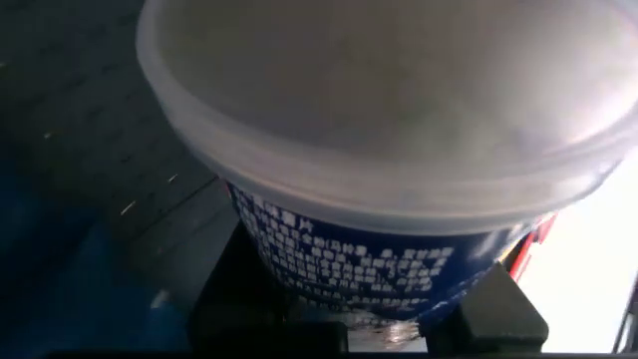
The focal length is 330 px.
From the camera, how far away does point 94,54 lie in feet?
0.71

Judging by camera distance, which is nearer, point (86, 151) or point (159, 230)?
point (86, 151)

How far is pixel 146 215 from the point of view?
0.32 metres

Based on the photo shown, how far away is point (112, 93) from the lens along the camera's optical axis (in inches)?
9.34

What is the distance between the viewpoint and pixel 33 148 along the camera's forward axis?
0.711ft

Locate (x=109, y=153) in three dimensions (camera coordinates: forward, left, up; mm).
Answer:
(259, 164, 21)

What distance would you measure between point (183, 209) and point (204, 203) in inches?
1.06

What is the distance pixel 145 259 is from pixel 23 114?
0.19 meters

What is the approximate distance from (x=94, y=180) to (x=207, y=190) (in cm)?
12.3

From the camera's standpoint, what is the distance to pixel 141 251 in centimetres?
33.7

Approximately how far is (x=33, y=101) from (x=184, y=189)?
15.7 cm

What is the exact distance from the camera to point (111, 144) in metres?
0.26

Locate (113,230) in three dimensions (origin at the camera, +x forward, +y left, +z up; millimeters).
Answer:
(301, 188, -47)

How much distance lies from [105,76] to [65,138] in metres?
0.05

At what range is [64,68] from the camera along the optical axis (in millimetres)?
207

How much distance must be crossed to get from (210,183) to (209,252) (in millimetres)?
77

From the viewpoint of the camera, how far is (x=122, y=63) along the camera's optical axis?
9.13 inches

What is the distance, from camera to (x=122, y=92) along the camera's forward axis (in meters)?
0.24

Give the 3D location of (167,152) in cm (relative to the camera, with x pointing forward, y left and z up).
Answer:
(30.3, 13.8, 2.5)
